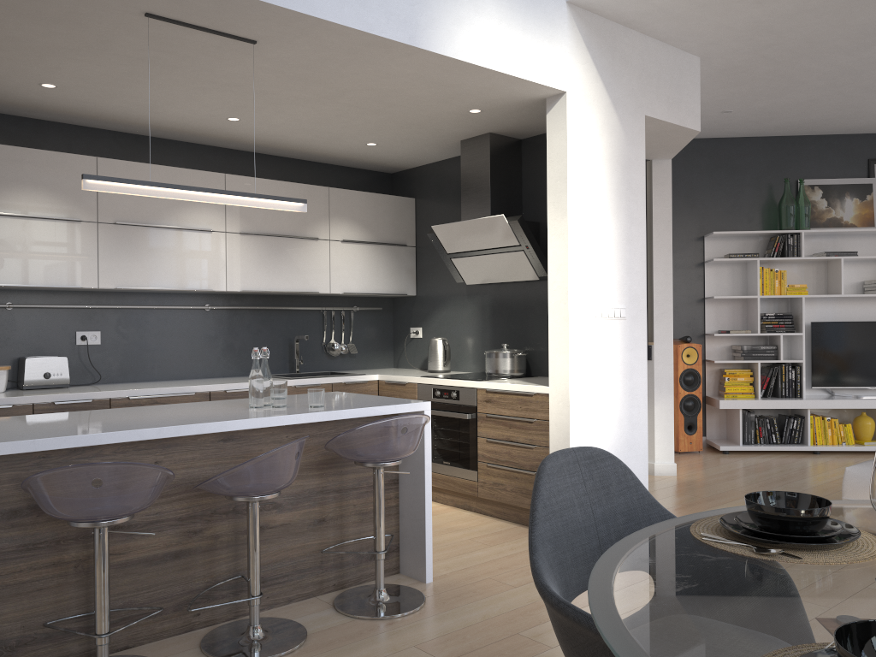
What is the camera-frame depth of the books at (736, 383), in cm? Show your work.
Edge pixels: (719, 383), (752, 383)
Real size across the view ≈ 30.8 cm
Size in pixels = 752 - 719 = 33 px
Focal length ≈ 760 px
Depth = focal length · real size / size in pixels = 760 · 30.8 / 33 = 709.3 cm
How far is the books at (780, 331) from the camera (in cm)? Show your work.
Edge pixels: (760, 331), (795, 331)
Real size across the view ≈ 32.4 cm
Size in pixels = 795 - 760 = 35 px
Depth = focal length · real size / size in pixels = 760 · 32.4 / 35 = 703.5 cm
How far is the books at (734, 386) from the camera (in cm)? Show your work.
Edge pixels: (719, 386), (752, 386)
Real size across the view ≈ 31.6 cm
Size in pixels = 752 - 719 = 33 px
Depth = focal length · real size / size in pixels = 760 · 31.6 / 33 = 727.8 cm
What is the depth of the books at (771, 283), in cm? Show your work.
Edge pixels: (771, 268), (771, 294)
Real size across the view ≈ 24.9 cm
Size in pixels = 294 - 268 = 26 px
Depth = focal length · real size / size in pixels = 760 · 24.9 / 26 = 727.8 cm
